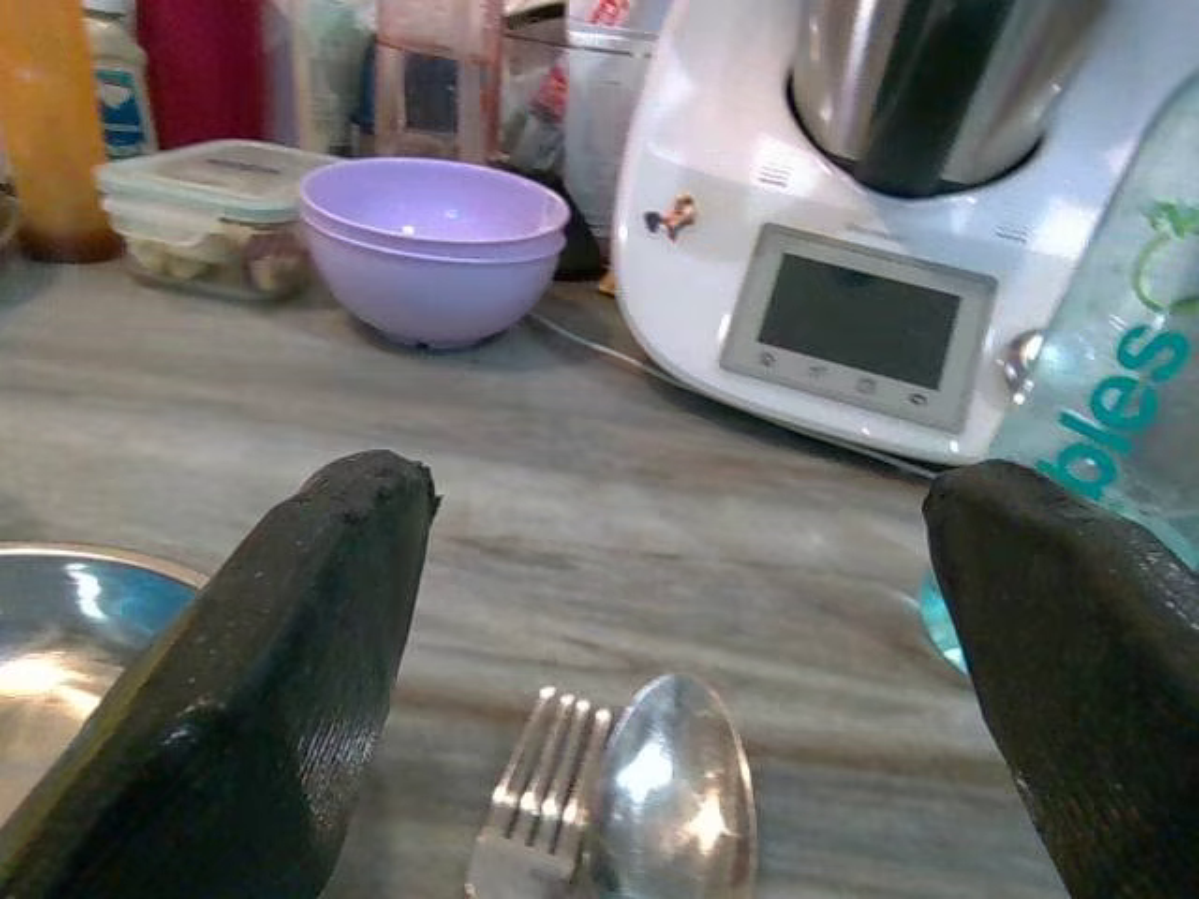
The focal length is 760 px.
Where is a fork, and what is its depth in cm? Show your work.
Position in the image: (531, 838)
Opposite edges: (495, 787), (585, 814)
Size in the image = √((585 - 495)² + (814 - 787)²) = 94 px
Real size ≈ 2.4 cm
Depth = focal length × real size / size in the image = 760 × 2.4 / 94 = 19.4 cm
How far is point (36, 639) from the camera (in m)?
0.191
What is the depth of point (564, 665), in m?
0.233
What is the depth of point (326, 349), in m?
0.402
